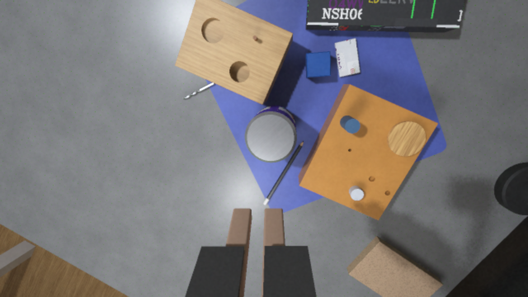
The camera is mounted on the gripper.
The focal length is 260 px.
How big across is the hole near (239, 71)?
3.1 centimeters
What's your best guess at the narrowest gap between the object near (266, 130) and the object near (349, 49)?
10.0 centimeters
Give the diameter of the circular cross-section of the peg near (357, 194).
2.0 centimeters
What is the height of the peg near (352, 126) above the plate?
4.0 centimeters
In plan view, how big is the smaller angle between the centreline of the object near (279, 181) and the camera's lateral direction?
61°
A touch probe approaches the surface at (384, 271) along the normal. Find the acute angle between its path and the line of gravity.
0°
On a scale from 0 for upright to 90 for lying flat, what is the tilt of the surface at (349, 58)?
90°
